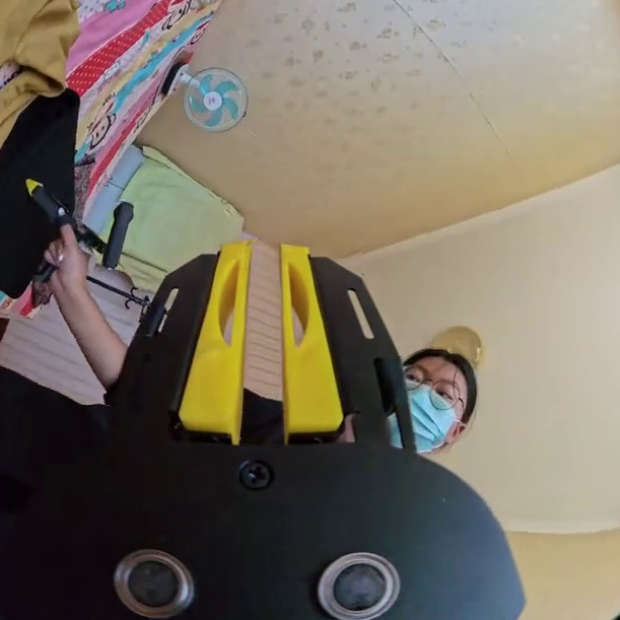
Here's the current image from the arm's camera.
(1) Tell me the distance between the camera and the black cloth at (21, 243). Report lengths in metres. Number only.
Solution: 0.36
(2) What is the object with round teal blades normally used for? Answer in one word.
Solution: Cooling
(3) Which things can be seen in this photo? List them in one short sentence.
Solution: A black and yellow gripper, a person in a face mask and glasses, a teal fan, a handheld black device with a yellow tip, a green cloth and colourful patterned fabric are in view.
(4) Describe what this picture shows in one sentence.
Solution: A masked person with glasses is seen from behind a black gripper with yellow jaws in a room with pale walls, holding up a dark handheld device near colourful fabrics.
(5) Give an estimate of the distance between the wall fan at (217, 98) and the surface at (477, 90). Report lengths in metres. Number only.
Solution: 1.49
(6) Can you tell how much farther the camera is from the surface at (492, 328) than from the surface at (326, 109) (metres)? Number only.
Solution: 0.43
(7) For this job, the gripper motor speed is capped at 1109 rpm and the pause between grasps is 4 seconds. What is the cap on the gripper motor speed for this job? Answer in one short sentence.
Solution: The gripper motor speed is capped at 1109 rpm.
